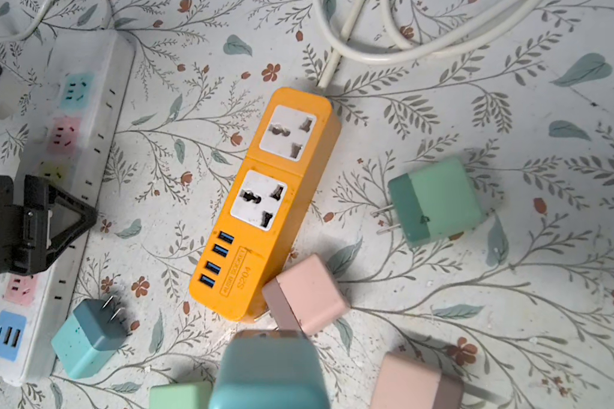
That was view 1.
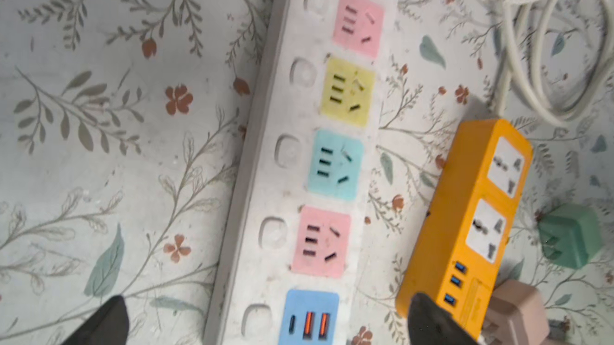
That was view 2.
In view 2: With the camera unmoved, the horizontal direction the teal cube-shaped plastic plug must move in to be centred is left.
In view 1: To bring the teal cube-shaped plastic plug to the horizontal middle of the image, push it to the left.
